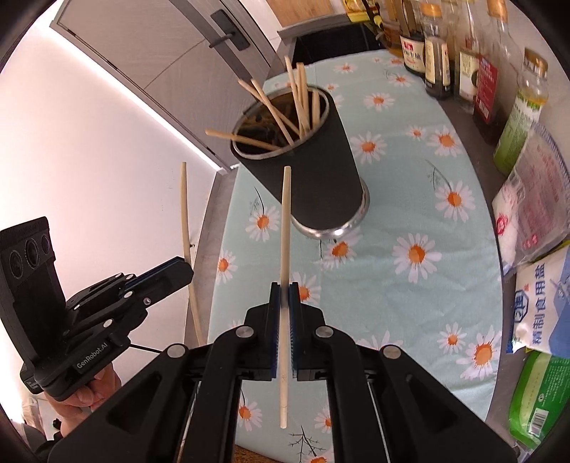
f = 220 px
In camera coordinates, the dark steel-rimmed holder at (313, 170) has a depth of 18.0 centimeters.
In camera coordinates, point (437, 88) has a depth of 25.6 centimeters.
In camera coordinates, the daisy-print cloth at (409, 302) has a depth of 21.4 centimeters.
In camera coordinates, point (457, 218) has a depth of 21.4 centimeters.
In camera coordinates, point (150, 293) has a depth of 12.2 centimeters.
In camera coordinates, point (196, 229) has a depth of 162.8 centimeters.
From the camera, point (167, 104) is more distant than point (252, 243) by 79.0 centimeters.
